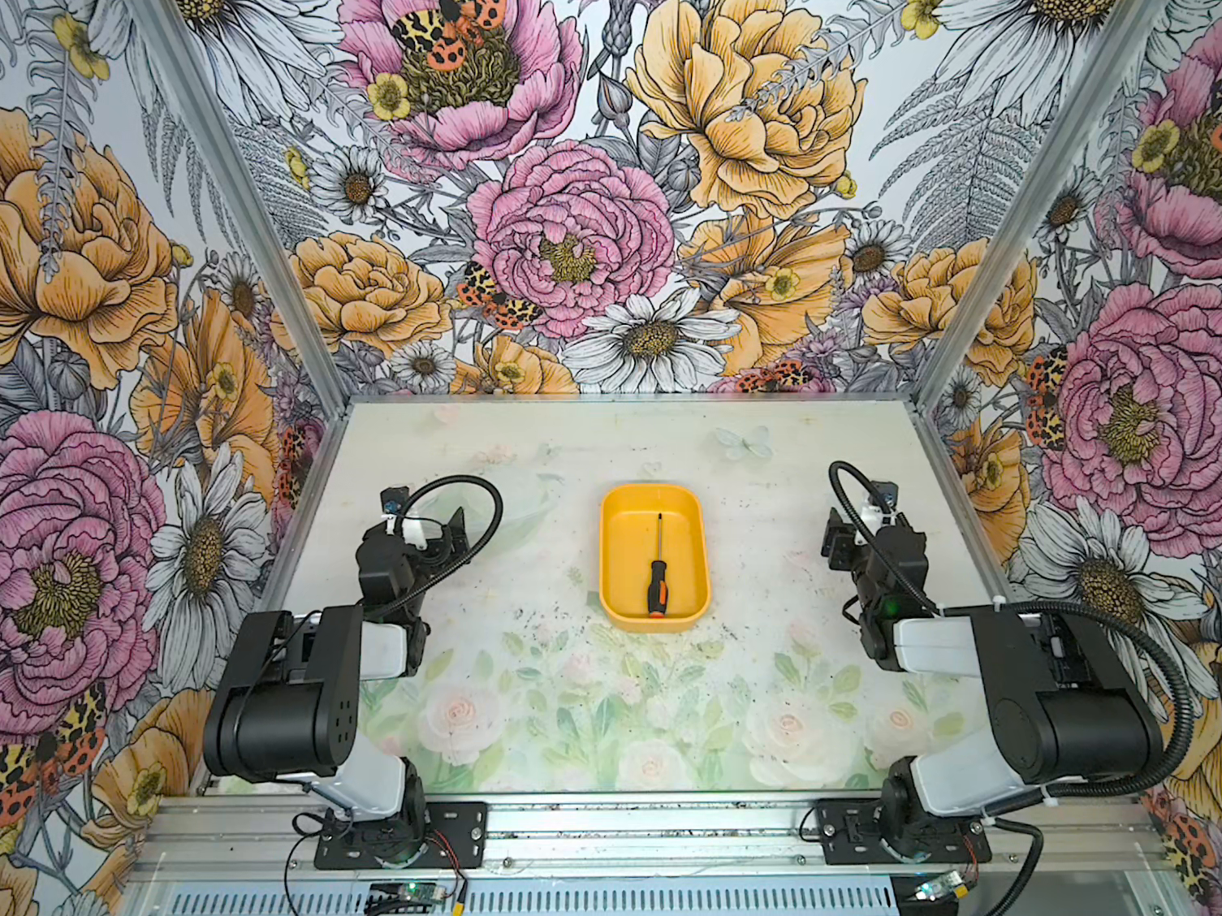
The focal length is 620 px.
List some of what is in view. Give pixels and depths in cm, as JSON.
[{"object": "orange black handled screwdriver", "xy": [658, 591], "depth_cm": 93.1}, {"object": "yellow plastic bin", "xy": [628, 512], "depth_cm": 103.5}]
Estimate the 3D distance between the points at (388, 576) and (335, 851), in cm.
34.9
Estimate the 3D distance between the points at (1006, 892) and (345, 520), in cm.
104.9
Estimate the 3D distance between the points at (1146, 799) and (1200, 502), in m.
0.385
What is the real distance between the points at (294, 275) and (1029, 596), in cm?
132.3
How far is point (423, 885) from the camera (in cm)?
72.2
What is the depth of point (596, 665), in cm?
89.9
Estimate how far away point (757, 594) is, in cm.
97.6
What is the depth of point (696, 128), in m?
0.889
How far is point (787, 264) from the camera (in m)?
1.051
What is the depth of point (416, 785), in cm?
68.3
